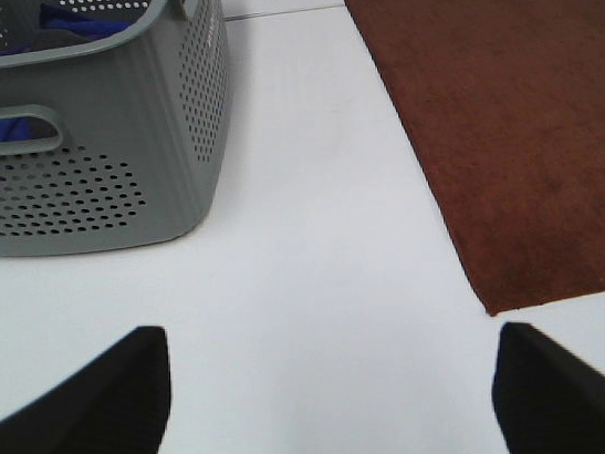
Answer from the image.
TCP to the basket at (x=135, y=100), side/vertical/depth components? 4.7 in left, 0.8 in up, 9.8 in forward.
